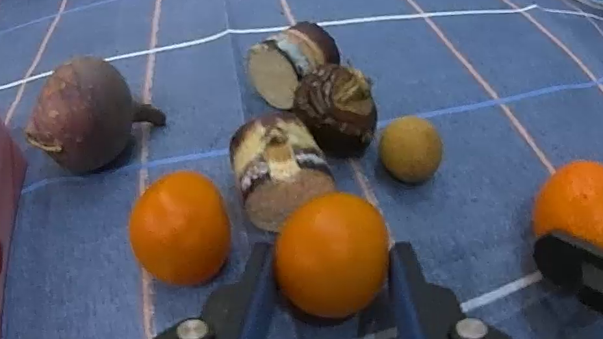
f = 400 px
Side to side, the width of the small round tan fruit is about 0.026 m.
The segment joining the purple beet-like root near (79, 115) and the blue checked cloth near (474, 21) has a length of 0.247 m.
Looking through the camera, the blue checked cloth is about 0.257 m away.
